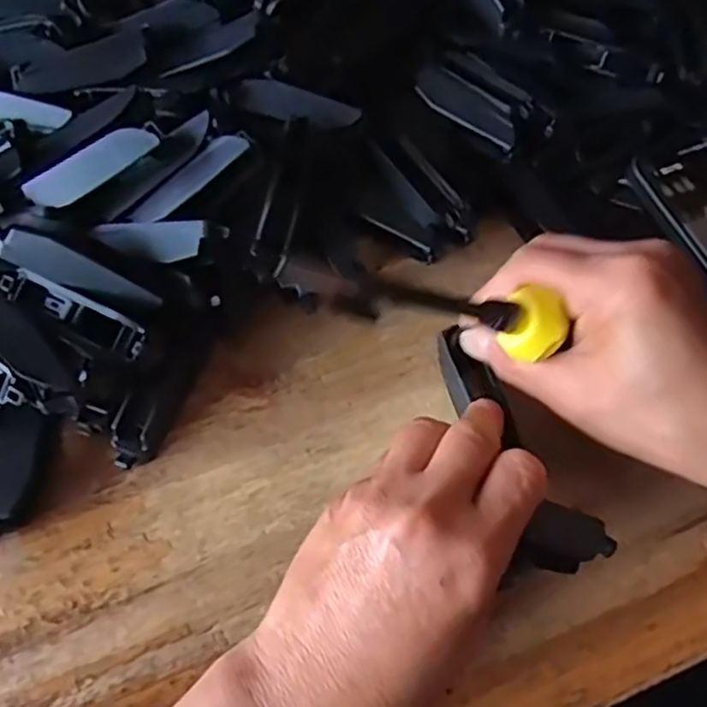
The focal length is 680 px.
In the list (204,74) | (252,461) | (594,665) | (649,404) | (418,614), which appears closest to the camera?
(418,614)

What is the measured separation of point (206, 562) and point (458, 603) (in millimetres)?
111

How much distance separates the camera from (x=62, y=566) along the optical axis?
0.874 feet

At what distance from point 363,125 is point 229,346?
4.98 inches

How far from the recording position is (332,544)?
0.730 feet

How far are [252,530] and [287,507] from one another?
0.017 m

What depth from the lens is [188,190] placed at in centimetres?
30.3

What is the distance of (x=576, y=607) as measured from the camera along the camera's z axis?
0.268 m

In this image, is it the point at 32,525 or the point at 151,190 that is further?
the point at 151,190

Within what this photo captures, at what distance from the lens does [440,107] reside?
1.180 feet

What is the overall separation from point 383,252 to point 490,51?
0.435ft

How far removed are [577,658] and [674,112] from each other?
282mm

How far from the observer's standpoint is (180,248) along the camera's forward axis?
0.294 m

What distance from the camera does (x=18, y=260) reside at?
27.9 centimetres

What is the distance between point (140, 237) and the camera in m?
0.297

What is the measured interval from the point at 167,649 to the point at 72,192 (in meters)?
0.193

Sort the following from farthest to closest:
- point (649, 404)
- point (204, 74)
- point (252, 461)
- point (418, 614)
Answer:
point (204, 74) > point (252, 461) > point (649, 404) > point (418, 614)

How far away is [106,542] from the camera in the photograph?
0.272 metres

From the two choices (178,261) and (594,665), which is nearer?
(594,665)

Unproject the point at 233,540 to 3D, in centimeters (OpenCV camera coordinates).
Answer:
(-4.8, 7.5, 27.5)

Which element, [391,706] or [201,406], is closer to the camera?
[391,706]

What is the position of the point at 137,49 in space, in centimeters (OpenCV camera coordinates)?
(-10.3, -14.5, 32.5)

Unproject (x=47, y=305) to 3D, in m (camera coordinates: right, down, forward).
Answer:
(-0.131, -0.020, 0.293)
